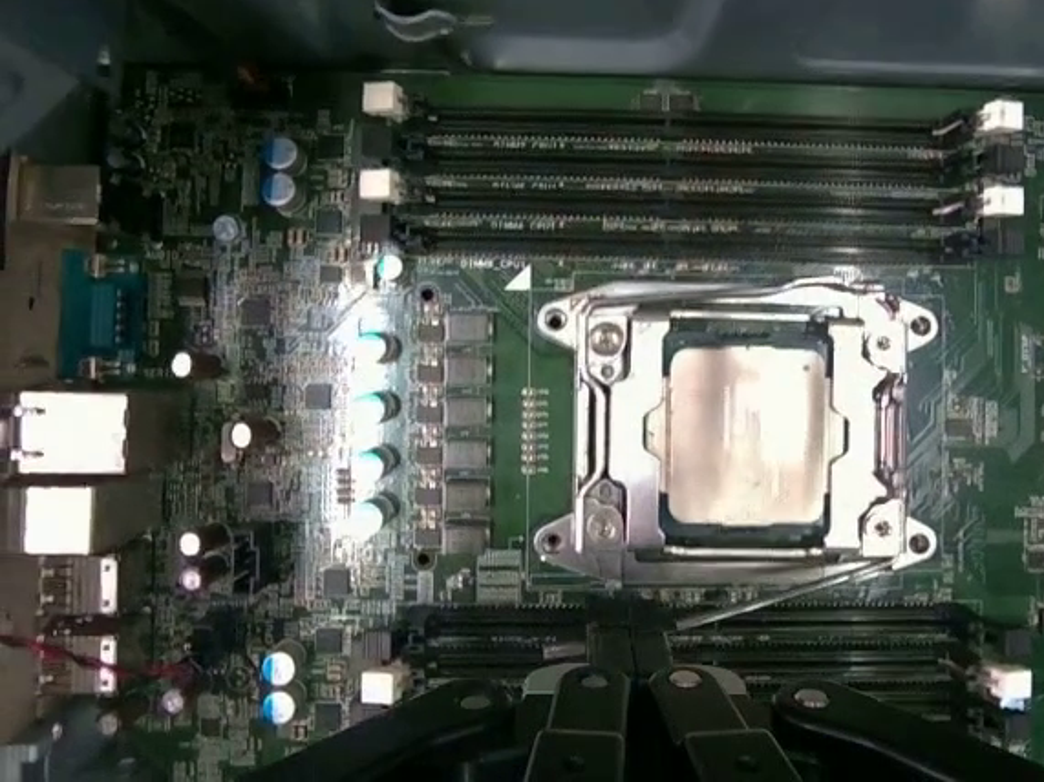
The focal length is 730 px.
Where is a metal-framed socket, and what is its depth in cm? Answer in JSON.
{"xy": [595, 437], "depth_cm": 18.1}
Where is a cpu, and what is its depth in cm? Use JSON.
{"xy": [746, 437], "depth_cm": 17.9}
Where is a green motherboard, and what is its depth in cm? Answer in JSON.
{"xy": [492, 397], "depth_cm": 18.4}
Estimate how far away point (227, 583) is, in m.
0.179
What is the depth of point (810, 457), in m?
0.180
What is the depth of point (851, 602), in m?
0.185
